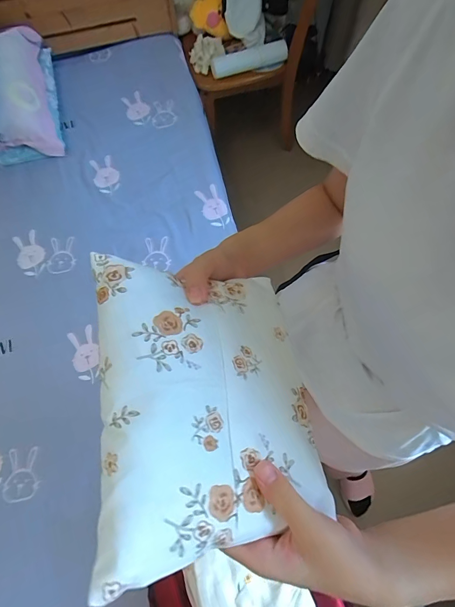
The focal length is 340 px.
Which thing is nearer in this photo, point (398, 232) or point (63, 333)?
point (398, 232)

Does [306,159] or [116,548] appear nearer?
[116,548]

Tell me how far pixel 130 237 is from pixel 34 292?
1.062 feet

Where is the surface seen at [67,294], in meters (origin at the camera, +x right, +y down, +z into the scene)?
(-0.474, -0.028, 1.000)

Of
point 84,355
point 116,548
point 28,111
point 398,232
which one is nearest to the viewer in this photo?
point 116,548

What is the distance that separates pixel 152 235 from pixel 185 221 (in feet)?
0.374

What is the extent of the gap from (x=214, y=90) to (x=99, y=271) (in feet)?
4.072

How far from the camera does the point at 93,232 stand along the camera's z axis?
105.2 cm

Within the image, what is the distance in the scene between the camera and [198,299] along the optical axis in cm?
28.9

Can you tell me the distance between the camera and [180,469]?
0.212 meters

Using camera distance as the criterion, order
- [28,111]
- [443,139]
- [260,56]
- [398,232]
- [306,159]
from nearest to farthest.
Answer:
[443,139], [398,232], [28,111], [260,56], [306,159]

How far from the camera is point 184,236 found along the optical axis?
1062 mm

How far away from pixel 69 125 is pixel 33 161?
183mm

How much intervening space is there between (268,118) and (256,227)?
1.229 metres

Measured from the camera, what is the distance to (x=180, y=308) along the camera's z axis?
0.269 metres

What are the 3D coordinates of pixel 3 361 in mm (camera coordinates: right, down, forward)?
(-613, 160, 926)

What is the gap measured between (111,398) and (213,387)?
70 millimetres

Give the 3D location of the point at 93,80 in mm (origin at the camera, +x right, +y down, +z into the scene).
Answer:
(-503, -837, 1270)

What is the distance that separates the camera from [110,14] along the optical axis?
3.824ft

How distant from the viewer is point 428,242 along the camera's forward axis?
0.263 m

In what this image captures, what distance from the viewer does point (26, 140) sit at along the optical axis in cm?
108.9

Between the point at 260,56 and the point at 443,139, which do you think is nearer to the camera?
the point at 443,139

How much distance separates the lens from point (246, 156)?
146.6 cm
